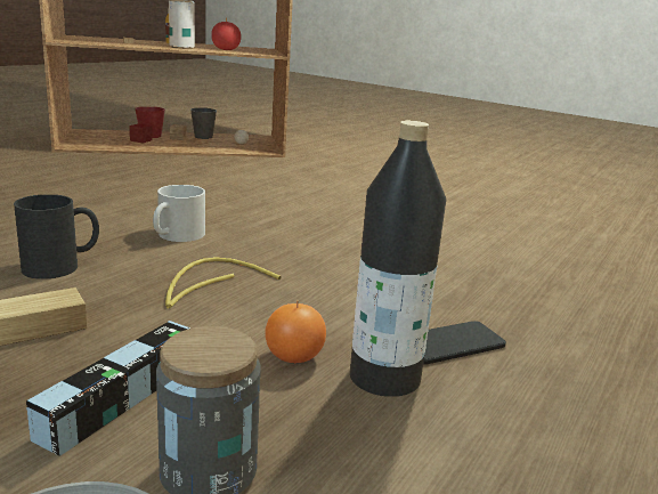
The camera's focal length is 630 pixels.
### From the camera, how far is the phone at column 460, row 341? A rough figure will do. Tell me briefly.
Roughly 33 inches from the viewpoint.

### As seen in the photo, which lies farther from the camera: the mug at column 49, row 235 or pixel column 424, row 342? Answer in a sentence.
The farther one is the mug at column 49, row 235.

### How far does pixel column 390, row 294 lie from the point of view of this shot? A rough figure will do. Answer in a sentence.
That's 27 inches.

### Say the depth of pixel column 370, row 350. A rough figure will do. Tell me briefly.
Around 28 inches.

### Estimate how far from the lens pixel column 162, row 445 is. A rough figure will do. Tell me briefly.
Depth: 22 inches.

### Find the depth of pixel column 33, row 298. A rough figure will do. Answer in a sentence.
It's about 32 inches away.

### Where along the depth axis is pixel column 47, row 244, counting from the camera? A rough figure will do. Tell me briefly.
Maybe 37 inches.

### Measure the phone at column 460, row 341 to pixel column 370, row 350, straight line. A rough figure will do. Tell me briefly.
Around 7 inches, point to point.

